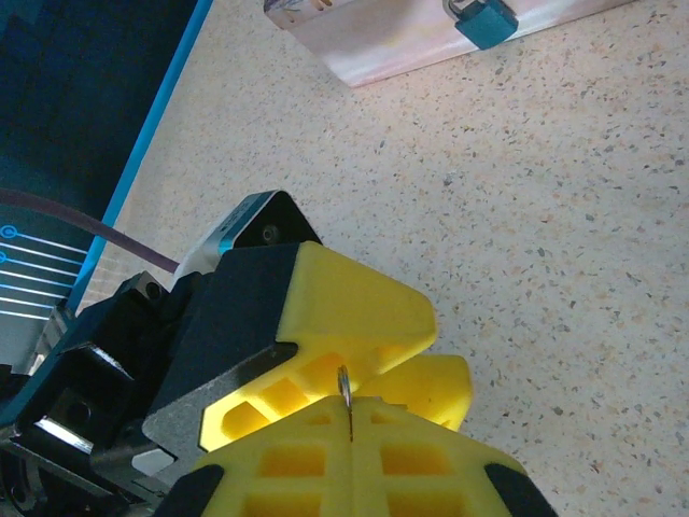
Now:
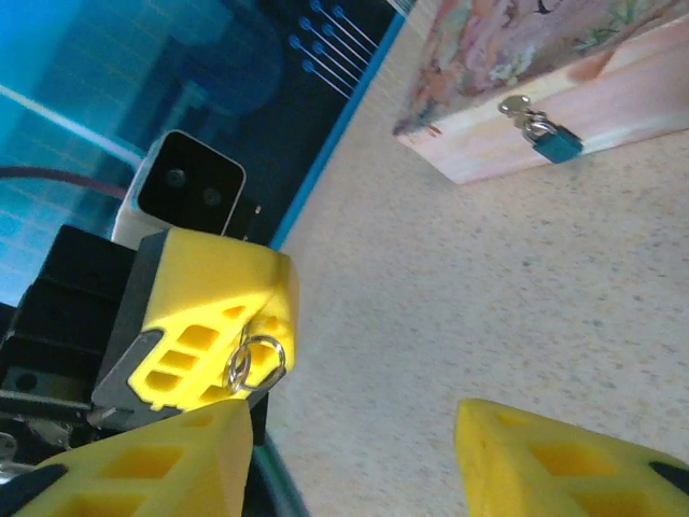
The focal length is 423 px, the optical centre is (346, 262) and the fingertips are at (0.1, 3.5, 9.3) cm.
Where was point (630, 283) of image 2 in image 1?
[580, 200]
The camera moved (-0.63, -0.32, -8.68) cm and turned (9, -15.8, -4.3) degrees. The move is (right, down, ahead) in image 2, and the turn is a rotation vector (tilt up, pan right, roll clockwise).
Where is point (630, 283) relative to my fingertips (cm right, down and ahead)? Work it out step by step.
Match in image 1: (580, 200)
Lens distortion: small
Corrected for the turn = (580, 200) rotated by (-9, 15.8, 4.3) degrees = (765, 287)
Shift in x = 765 - 630 = 135 px
Pixels from centre = 765 - 346 = 419 px
Depth = (focal length · move right - pixels from centre · move ahead) / shift = (423 · (-0.63) - 419 · (-8.68)) / 135 = (-266.49 - (-3636.92)) / 135 = 3370.43 / 135 = 25.0 cm
Right of the camera ≈ 17.0 cm
Down from the camera ≈ 1.3 cm
Offset = (right, down, depth) - fingertips = (17.0, 1.3, 25.0) - (0.1, 3.5, 9.3) = (16.9, -2.2, 15.7) cm
If I closed now, would that point be between the fingertips? no
